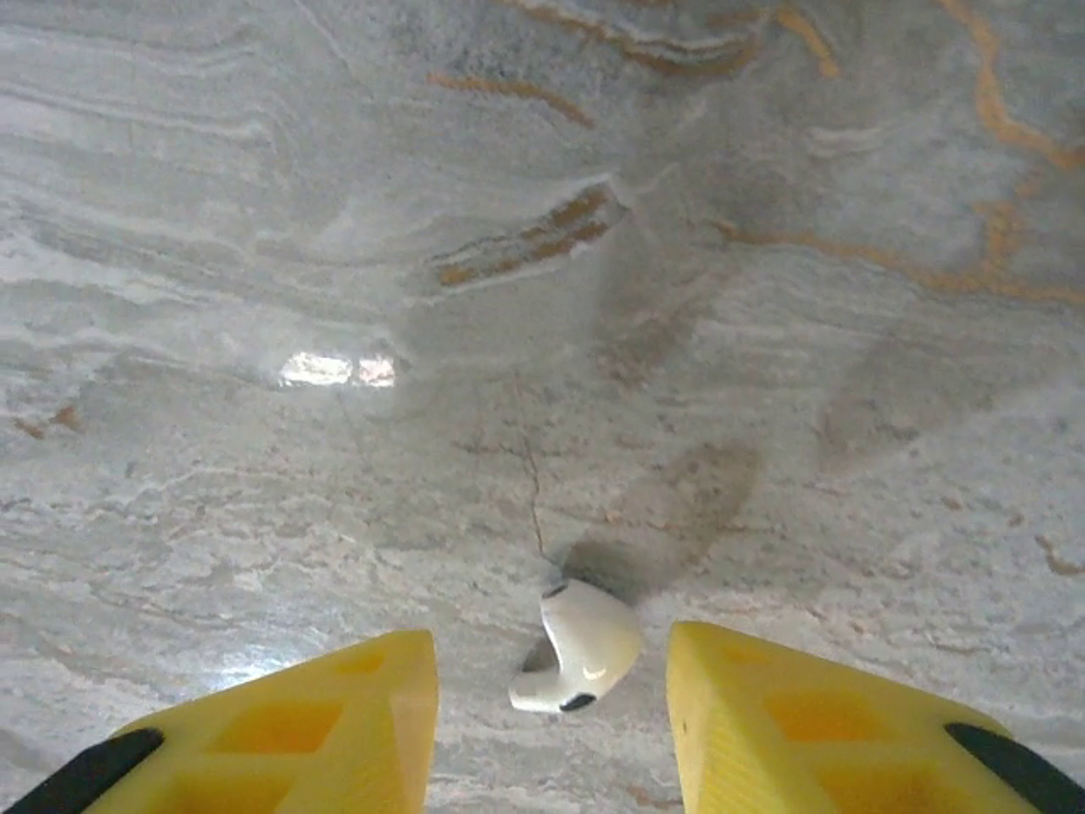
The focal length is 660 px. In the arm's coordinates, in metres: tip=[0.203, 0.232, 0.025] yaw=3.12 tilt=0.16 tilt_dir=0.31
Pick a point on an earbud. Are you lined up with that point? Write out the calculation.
Earbud: pixel (594, 631)
Spot straight below the gripper: (560, 611)
Gap right in the picture ≈ 0.005 m
Gap up in the picture ≈ -0.002 m
Picture right, in the arm's axes = (cos(yaw), sin(yaw)) = (cos(3.12), sin(3.12)) = (-1.000, 0.022)
Picture up, in the arm's axes = (-sin(yaw), cos(yaw)) = (-0.022, -1.000)
Move = gap right · picture right + gap up · picture up = 0.005 · (-1.000, 0.022) + (-0.002) · (-0.022, -1.000) = (-0.005, 0.002) m
Target = tip + move = (0.203, 0.232) + (-0.005, 0.002) = (0.198, 0.234) m
Distance to move = √((-0.005)² + 0.002²) = 0.005 m
Lined up (within 0.02 m)? 0.005 < 0.02, so yes
